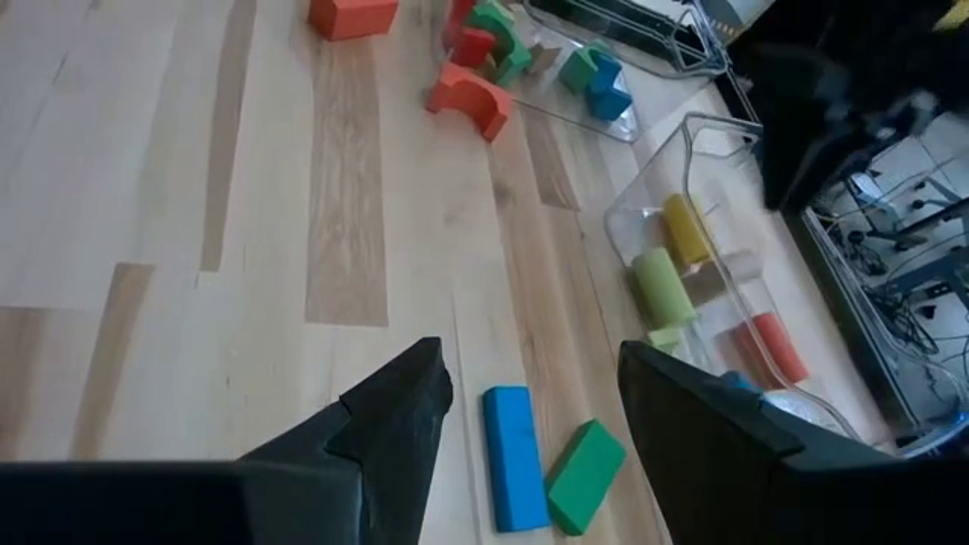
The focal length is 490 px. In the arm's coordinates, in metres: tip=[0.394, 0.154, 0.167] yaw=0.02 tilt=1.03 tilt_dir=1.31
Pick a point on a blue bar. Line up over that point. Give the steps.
Blue bar: pixel (509, 456)
Where the gripper would land: (369, 495)
Error right in the picture ≈ 0.069 m
Error up in the picture ≈ 0.023 m
Picture right, in the arm's axes = (cos(yaw), sin(yaw)) = (cos(0.02), sin(0.02)) = (1.000, 0.020)
Picture up, in the arm's axes = (-sin(yaw), cos(yaw)) = (-0.020, 1.000)
Move = error right × picture right + error up × picture up = 0.069 × (1.000, 0.020) + 0.023 × (-0.020, 1.000) = (0.069, 0.024) m
Goal = tip + move = (0.394, 0.154) + (0.069, 0.024) = (0.463, 0.178) m
Distance to move = √(0.069² + 0.024²) = 0.073 m
Lined up before the move (within 0.02 m)? 0.073 ≥ 0.02, so no
